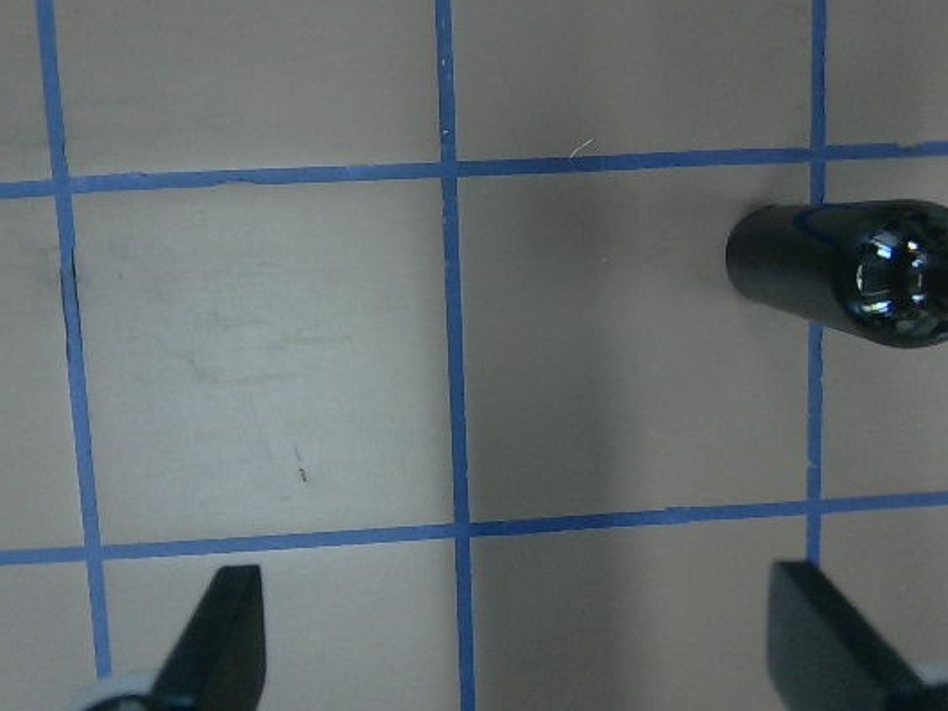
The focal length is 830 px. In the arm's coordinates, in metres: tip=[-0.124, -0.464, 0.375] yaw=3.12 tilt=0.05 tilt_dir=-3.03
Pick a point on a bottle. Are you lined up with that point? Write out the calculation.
Bottle: pixel (896, 273)
Spot straight below the gripper: (436, 315)
Gap right in the image ≈ 0.205 m
Gap up in the image ≈ 0.038 m
Image right, in the arm's axes = (cos(yaw), sin(yaw)) = (cos(3.12), sin(3.12)) = (-1.000, 0.022)
Image up, in the arm's axes = (-sin(yaw), cos(yaw)) = (-0.022, -1.000)
Move = gap right · image right + gap up · image up = 0.205 · (-1.000, 0.022) + 0.038 · (-0.022, -1.000) = (-0.206, -0.033) m
Goal = tip + move = (-0.124, -0.464) + (-0.206, -0.033) = (-0.330, -0.497) m
Length of the move = √((-0.206)² + (-0.033)²) = 0.209 m
Lined up (within 0.02 m)? 0.209 ≥ 0.02, so no
